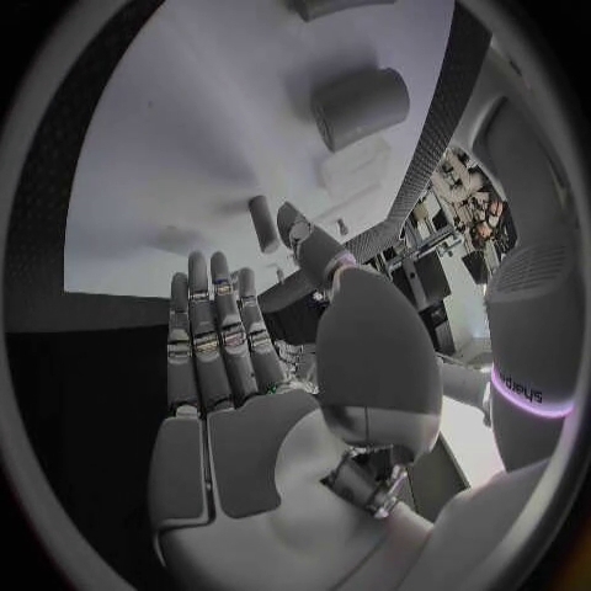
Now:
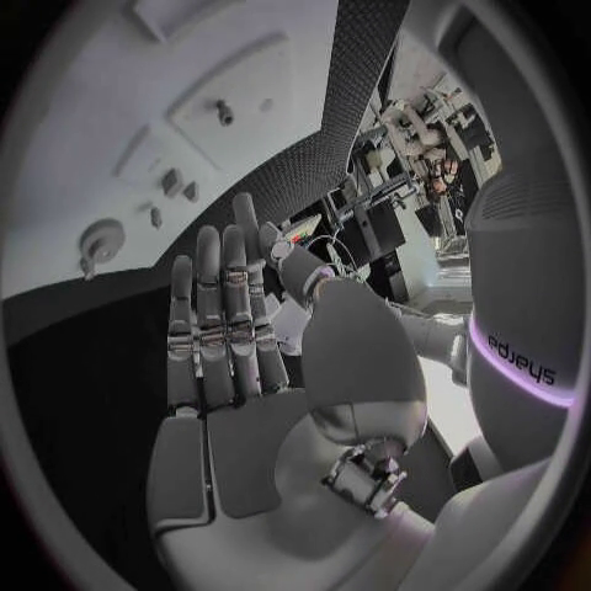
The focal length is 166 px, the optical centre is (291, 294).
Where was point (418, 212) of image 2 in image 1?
[464, 258]
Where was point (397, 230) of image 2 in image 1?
[443, 279]
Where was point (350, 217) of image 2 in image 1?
[398, 267]
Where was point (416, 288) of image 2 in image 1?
[463, 339]
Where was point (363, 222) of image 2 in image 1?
[411, 273]
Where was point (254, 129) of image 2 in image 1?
[348, 224]
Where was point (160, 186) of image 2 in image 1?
[287, 253]
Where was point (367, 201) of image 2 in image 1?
[415, 253]
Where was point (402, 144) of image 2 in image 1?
[446, 190]
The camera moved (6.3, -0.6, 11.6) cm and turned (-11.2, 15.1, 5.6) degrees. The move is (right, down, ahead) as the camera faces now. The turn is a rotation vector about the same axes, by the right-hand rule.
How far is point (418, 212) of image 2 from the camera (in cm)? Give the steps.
Match in image 1: (464, 258)
Lens distortion: too large to triangulate
Estimated depth ≈ 249.2 cm
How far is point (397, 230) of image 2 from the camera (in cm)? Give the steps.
Match in image 1: (443, 279)
Lens distortion: too large to triangulate
Estimated depth ≈ 107.0 cm
